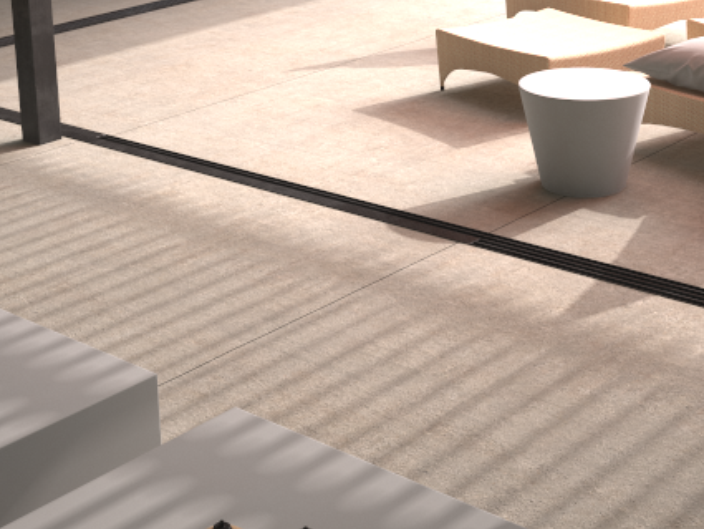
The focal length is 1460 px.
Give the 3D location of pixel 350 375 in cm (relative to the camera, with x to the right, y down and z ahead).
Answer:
(-1, 30, 411)

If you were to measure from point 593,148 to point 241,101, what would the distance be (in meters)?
2.05

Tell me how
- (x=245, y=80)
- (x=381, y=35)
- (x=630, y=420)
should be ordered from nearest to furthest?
1. (x=630, y=420)
2. (x=245, y=80)
3. (x=381, y=35)

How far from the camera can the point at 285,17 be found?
859cm

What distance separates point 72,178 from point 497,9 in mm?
3656

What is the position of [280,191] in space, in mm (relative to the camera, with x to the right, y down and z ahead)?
(-268, -274, 5549)

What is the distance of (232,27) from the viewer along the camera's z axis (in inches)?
330

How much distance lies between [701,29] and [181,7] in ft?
11.3

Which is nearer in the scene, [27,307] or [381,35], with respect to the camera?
[27,307]

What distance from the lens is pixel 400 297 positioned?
4.60 metres

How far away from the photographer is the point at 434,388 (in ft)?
13.2

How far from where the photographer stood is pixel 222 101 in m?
6.85

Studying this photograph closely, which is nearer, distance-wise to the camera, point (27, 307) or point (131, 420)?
point (131, 420)

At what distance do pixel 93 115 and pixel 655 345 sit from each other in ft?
10.8

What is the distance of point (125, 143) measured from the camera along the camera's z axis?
619cm

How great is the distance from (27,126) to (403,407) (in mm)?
2903

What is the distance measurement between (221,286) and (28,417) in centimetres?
141

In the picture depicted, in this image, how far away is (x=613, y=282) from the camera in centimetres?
467

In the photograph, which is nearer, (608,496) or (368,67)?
(608,496)

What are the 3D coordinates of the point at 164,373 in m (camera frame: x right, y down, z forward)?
(-0.52, 0.30, 4.13)

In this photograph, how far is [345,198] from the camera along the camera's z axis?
18.0ft

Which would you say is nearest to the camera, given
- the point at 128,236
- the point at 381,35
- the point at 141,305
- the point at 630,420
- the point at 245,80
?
the point at 630,420

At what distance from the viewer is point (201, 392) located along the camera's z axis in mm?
4027
